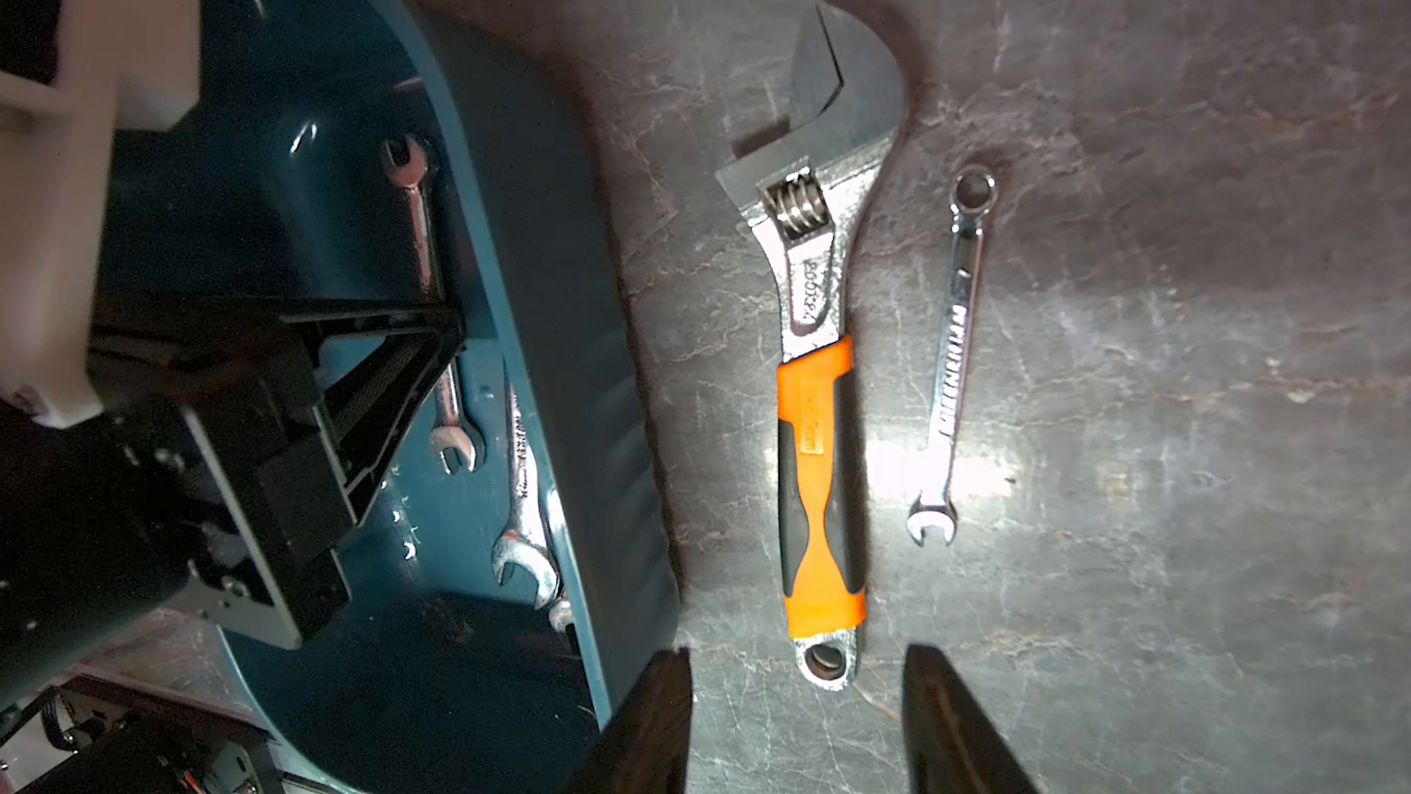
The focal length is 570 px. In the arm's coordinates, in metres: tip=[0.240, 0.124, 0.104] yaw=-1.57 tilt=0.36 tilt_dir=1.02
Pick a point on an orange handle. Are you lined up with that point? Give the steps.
Orange handle: at (818, 452)
Spot straight below the gripper: (886, 448)
Gap right in the picture ≈ -0.019 m
Gap up in the picture ≈ 0.002 m
Picture right, in the arm's axes = (cos(yaw), sin(yaw)) = (cos(-1.57), sin(-1.57)) = (0.001, -1.000)
Picture up, in the arm's axes = (-sin(yaw), cos(yaw)) = (1.000, 0.001)
Move = gap right × picture right + gap up × picture up = -0.019 × (0.001, -1.000) + 0.002 × (1.000, 0.001) = (0.002, 0.019) m
Goal = tip + move = (0.240, 0.124) + (0.002, 0.019) = (0.242, 0.143) m
Length of the move = √(0.002² + 0.019²) = 0.019 m
Lined up (within 0.02 m)? 0.019 < 0.02, so yes
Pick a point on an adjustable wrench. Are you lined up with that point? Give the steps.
Adjustable wrench: at (801, 186)
Spot straight below the gripper: (886, 448)
Gap right in the picture ≈ -0.026 m
Gap up in the picture ≈ 0.076 m
Picture right, in the arm's axes = (cos(yaw), sin(yaw)) = (cos(-1.57), sin(-1.57)) = (0.001, -1.000)
Picture up, in the arm's axes = (-sin(yaw), cos(yaw)) = (1.000, 0.001)
Move = gap right × picture right + gap up × picture up = -0.026 × (0.001, -1.000) + 0.076 × (1.000, 0.001) = (0.076, 0.026) m
Goal = tip + move = (0.240, 0.124) + (0.076, 0.026) = (0.316, 0.150) m
Length of the move = √(0.076² + 0.026²) = 0.080 m
Lined up (within 0.02 m)? 0.080 ≥ 0.02, so no
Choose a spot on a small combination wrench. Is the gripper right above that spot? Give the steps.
Small combination wrench: at (520, 548)
Spot straight below the gripper: (886, 448)
Gap right in the picture ≈ -0.148 m
Gap up in the picture ≈ -0.060 m
Picture right, in the arm's axes = (cos(yaw), sin(yaw)) = (cos(-1.57), sin(-1.57)) = (0.001, -1.000)
Picture up, in the arm's axes = (-sin(yaw), cos(yaw)) = (1.000, 0.001)
Move = gap right × picture right + gap up × picture up = -0.148 × (0.001, -1.000) + (-0.060) × (1.000, 0.001) = (-0.060, 0.148) m
Goal = tip + move = (0.240, 0.124) + (-0.060, 0.148) = (0.180, 0.272) m
Length of the move = √((-0.060)² + 0.148²) = 0.160 m
Lined up (within 0.02 m)? 0.160 ≥ 0.02, so no
